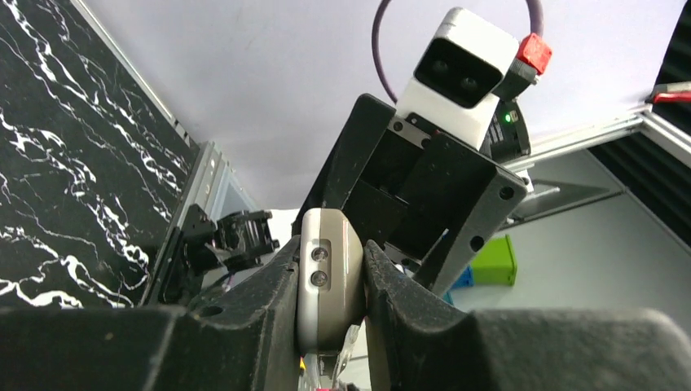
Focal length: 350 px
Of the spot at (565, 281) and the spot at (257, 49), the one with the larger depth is the spot at (565, 281).
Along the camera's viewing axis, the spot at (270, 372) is 0.07 m out.
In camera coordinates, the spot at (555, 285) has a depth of 2.74 m.
